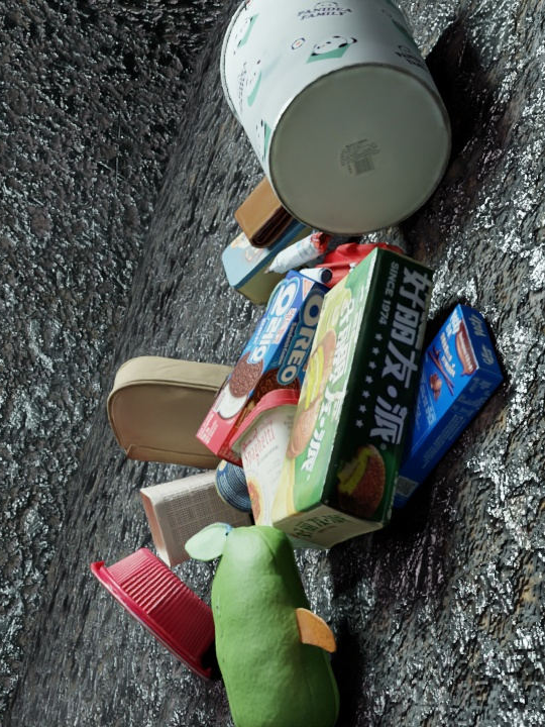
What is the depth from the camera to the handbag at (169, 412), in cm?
119.5
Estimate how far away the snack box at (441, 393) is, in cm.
75.8
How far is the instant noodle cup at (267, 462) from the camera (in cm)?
88.0
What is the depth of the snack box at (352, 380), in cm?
79.6
